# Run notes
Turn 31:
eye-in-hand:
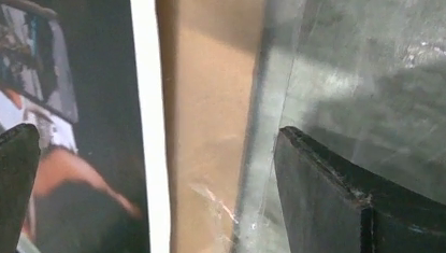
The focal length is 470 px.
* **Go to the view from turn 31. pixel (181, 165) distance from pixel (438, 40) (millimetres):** 127
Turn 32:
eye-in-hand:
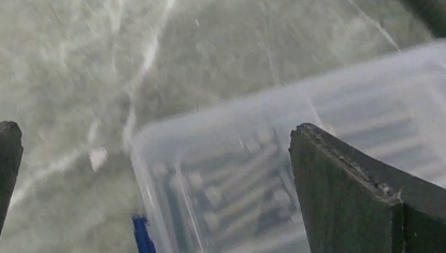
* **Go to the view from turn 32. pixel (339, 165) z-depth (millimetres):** 112
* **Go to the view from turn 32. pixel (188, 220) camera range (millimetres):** 192
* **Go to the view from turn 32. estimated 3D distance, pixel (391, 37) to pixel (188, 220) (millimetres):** 136
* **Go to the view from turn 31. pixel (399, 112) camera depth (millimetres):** 133
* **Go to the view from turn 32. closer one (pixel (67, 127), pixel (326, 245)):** pixel (326, 245)
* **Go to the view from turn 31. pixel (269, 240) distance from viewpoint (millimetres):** 196
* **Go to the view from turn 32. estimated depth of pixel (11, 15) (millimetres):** 218
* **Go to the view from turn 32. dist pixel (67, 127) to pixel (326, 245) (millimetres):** 126
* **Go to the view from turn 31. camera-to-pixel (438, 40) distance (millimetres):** 117
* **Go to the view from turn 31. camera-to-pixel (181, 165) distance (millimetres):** 214
